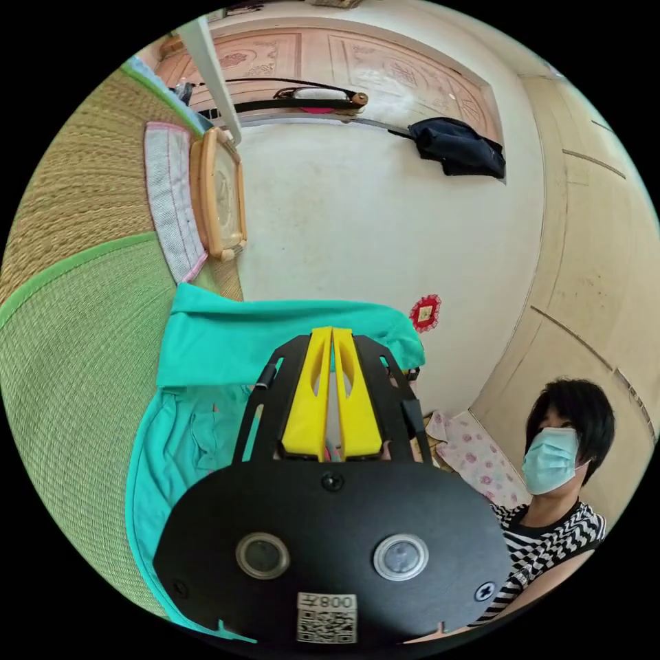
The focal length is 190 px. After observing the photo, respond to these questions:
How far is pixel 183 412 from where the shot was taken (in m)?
0.40
